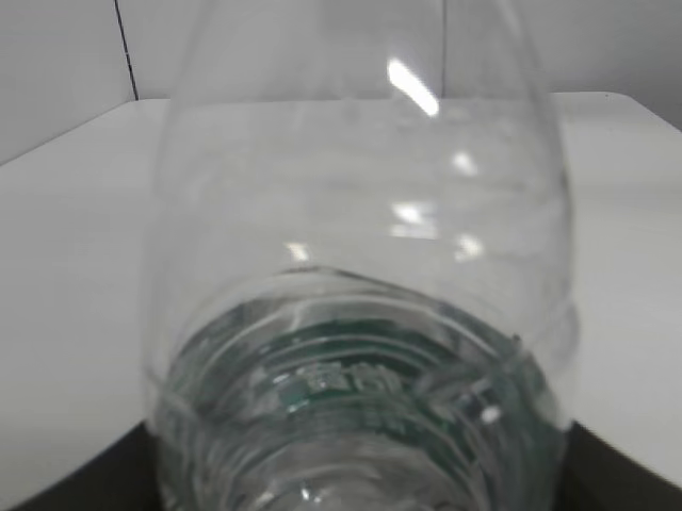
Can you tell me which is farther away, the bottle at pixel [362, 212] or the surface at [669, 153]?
surface at [669, 153]
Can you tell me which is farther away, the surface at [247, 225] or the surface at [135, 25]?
surface at [135, 25]
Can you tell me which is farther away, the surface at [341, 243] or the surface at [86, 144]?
surface at [86, 144]
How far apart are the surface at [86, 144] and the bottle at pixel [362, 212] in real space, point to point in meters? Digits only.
0.323
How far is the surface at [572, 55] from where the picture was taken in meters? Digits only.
0.615
